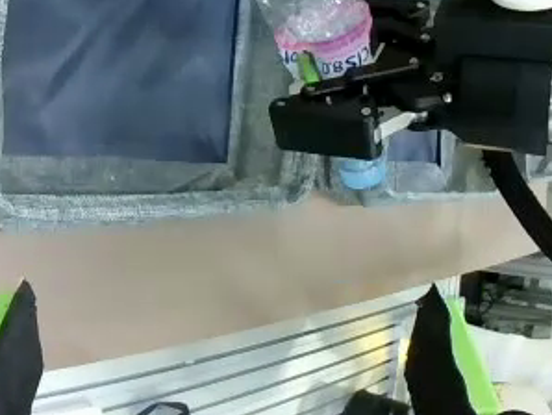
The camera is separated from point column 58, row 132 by 419 millimetres.
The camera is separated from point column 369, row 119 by 326 millimetres.
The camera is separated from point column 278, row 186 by 524 millimetres.
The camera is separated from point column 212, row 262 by 549 millimetres.
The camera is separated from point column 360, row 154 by 340 millimetres.
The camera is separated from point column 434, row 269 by 858 millimetres.
